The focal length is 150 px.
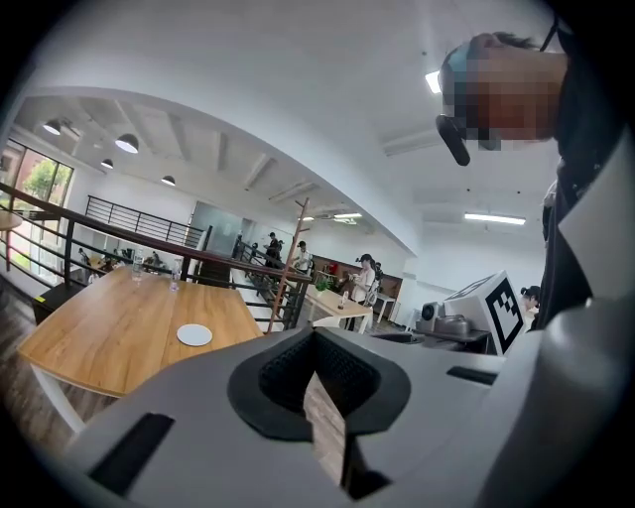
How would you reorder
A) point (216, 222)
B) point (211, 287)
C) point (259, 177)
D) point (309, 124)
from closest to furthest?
point (211, 287) < point (309, 124) < point (259, 177) < point (216, 222)

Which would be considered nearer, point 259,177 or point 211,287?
point 211,287

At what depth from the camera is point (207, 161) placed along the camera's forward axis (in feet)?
12.576

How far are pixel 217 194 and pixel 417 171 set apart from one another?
5.943m

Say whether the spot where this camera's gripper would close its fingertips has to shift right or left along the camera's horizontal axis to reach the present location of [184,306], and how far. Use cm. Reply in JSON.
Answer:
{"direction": "left", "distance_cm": 72.1}

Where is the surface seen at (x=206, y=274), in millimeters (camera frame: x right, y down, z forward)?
(-3360, 636, 4063)

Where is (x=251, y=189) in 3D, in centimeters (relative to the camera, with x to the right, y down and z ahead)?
(-241.9, -249.1, 522.3)

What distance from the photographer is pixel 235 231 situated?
5.594 metres

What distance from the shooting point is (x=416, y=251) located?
3287 millimetres

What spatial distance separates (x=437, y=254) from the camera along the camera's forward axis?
3175mm

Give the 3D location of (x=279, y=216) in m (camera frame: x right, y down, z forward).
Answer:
(-1.415, -1.485, 5.785)

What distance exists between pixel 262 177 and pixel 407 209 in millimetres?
4241

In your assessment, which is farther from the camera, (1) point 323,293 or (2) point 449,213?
(2) point 449,213

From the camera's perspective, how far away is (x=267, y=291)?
57.76 inches

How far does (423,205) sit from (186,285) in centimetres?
435.2

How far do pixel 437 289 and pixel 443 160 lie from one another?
2.850 m

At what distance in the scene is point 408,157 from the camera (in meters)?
1.995

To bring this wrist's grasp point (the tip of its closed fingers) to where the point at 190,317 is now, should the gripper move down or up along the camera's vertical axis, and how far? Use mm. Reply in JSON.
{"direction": "down", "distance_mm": 261}

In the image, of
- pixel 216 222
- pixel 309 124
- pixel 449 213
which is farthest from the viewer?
pixel 216 222

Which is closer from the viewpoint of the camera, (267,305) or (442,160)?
(267,305)

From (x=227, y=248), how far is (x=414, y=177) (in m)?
6.311

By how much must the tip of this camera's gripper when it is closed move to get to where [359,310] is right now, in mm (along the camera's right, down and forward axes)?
(548, 644, 1641)

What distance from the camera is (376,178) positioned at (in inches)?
82.76

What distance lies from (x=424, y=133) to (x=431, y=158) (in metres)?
0.542

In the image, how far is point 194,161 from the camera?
12.453ft

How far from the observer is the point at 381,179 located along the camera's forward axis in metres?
2.189

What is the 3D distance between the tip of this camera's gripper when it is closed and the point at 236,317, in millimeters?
870
